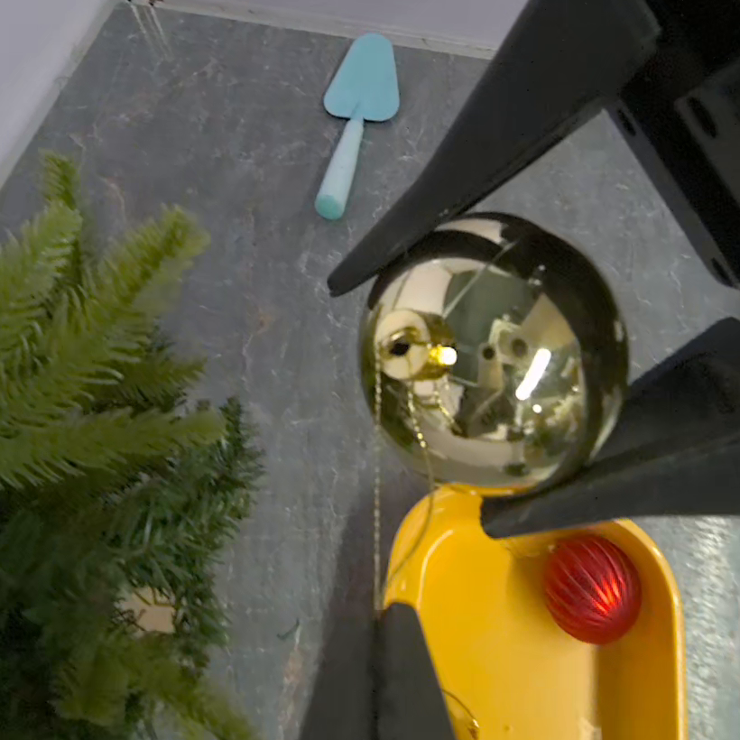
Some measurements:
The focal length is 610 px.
Suppose the shiny gold bauble and the red ornament were shifted, keeping their distances from the camera, so it looked straight through both. Which would be at the back, the shiny gold bauble or the red ornament?
Answer: the red ornament
In standard image coordinates, is the x value of the shiny gold bauble greater than half the image width?
Answer: yes
Sliding the red ornament straight sideways out of the frame, which way is the longer trip, left or right?
Answer: left
Suppose you list the objects from nearest to farthest relative to the camera. Is the shiny gold bauble listed earlier than the red ornament?
Answer: yes
